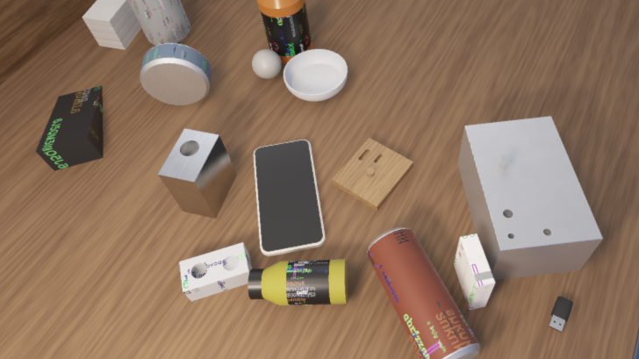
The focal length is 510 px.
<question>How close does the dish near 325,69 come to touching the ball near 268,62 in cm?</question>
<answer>about 1.0 cm</answer>
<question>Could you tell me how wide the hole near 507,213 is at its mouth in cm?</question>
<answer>about 0.9 cm</answer>
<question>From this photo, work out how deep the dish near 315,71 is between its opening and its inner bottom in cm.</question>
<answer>about 1.9 cm</answer>
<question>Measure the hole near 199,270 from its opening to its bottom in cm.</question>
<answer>about 1.6 cm</answer>
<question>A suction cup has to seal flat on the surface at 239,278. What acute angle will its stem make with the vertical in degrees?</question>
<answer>about 89 deg</answer>
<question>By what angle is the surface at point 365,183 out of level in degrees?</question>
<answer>about 0 deg</answer>
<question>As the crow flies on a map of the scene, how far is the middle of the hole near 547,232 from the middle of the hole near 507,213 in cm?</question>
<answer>about 3.8 cm</answer>
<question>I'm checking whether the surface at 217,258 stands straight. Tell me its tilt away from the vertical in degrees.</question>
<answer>about 90 deg</answer>
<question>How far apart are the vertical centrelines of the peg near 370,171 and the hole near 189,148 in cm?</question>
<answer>about 19.1 cm</answer>
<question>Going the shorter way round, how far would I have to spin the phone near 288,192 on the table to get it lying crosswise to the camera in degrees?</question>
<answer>about 82 deg</answer>
